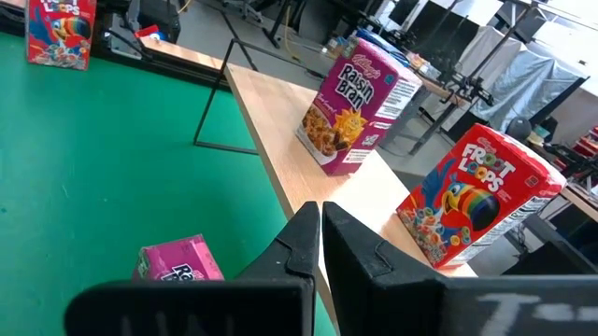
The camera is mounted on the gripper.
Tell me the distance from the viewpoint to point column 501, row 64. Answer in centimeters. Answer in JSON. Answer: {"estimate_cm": 368.6}
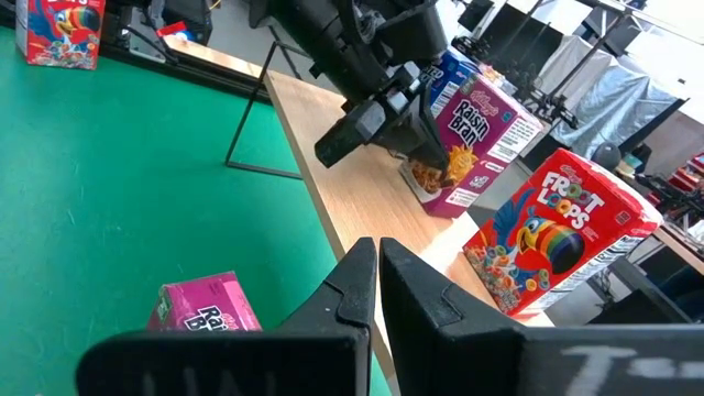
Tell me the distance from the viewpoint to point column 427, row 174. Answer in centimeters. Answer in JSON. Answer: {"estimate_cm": 35.2}
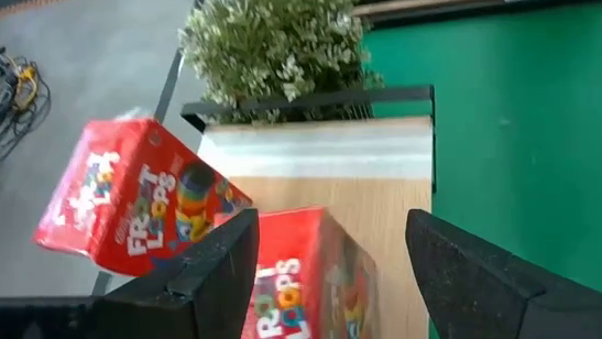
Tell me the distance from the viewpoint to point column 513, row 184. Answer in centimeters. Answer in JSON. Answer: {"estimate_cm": 35.5}
